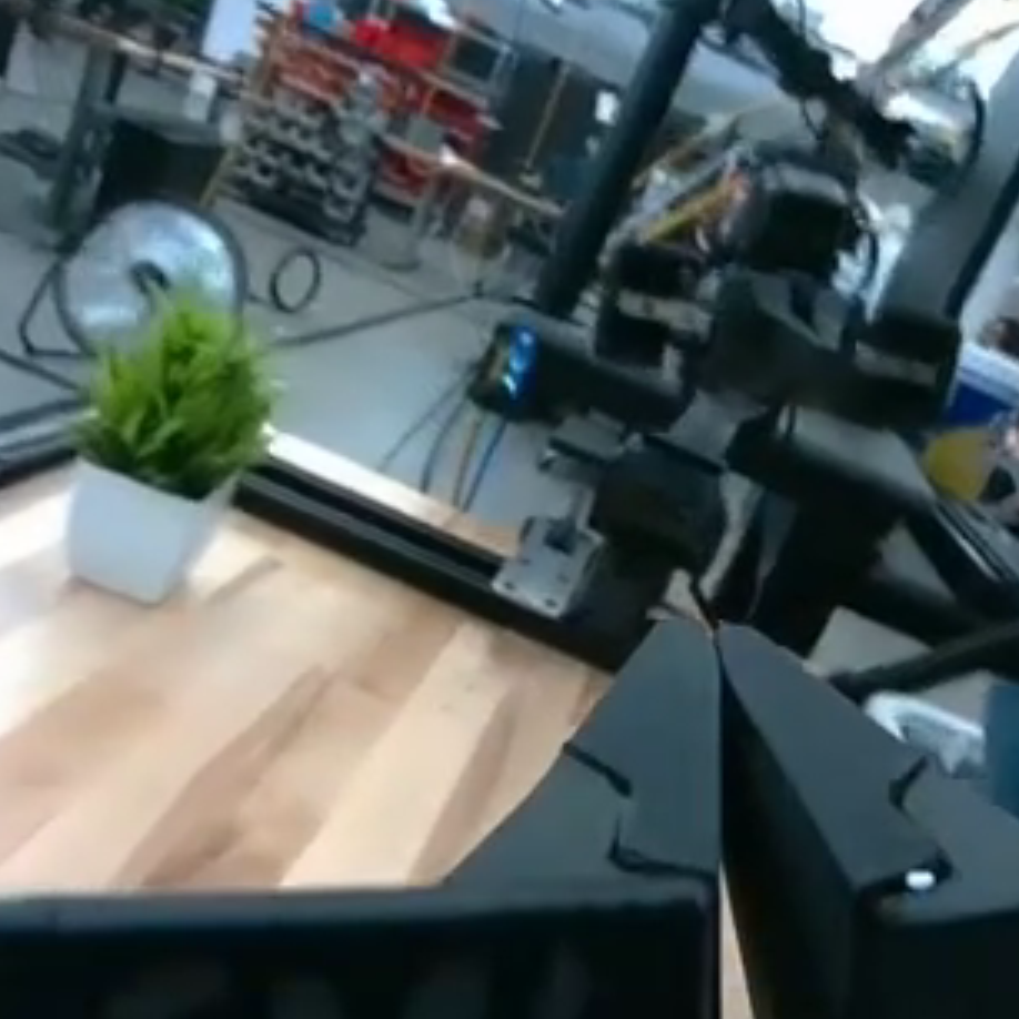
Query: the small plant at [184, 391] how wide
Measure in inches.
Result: approx. 3.3 in
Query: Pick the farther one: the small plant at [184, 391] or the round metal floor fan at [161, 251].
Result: the round metal floor fan
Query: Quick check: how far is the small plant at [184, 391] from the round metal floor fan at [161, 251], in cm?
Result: approx. 283.6 cm
